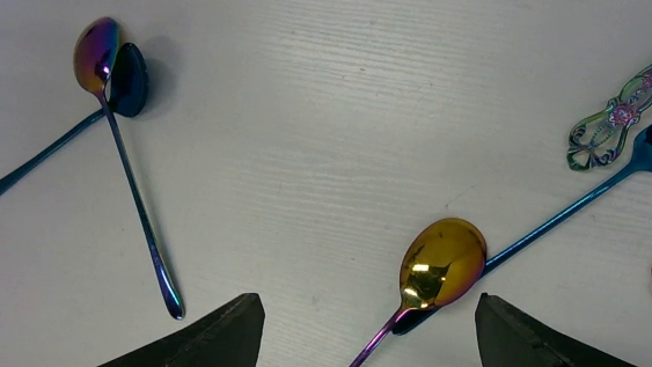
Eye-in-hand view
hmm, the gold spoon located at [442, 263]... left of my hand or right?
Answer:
Right
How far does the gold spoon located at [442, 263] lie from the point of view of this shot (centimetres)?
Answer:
24.3 cm
